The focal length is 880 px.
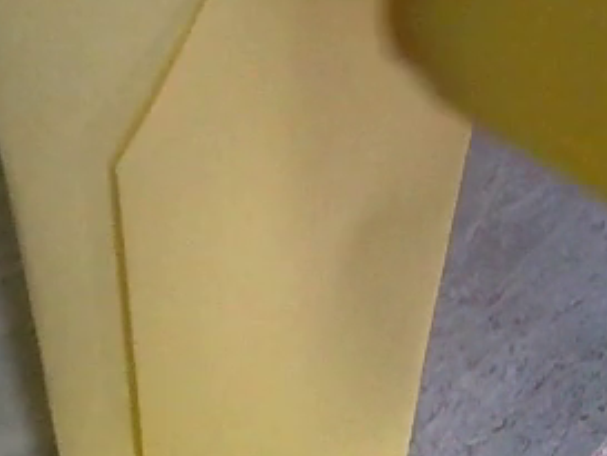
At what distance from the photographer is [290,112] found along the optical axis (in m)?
0.072

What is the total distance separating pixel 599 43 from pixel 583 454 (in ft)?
0.381

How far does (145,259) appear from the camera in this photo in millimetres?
66

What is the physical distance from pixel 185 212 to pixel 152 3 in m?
0.016

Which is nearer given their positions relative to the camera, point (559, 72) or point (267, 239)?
point (559, 72)

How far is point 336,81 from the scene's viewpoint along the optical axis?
7.5 centimetres

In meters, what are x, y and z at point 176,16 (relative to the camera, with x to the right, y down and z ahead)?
(-0.009, -0.015, 0.062)

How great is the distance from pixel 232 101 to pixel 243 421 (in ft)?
0.095

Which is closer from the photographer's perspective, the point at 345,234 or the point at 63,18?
the point at 63,18

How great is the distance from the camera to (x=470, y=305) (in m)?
0.110

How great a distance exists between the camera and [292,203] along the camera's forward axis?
0.245ft

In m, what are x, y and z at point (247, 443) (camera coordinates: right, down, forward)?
(-0.005, 0.020, 0.079)

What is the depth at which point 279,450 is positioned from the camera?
82 millimetres

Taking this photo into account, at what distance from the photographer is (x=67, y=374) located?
0.065m

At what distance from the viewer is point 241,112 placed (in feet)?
0.224

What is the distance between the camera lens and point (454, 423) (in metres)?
0.113

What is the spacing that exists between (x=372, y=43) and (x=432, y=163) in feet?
0.052

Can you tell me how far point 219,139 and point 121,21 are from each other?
0.040 ft

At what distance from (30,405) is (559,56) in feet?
0.145

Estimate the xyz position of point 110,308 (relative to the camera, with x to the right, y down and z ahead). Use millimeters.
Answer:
(-14, 6, 65)

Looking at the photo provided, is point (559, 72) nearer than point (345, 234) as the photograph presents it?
Yes
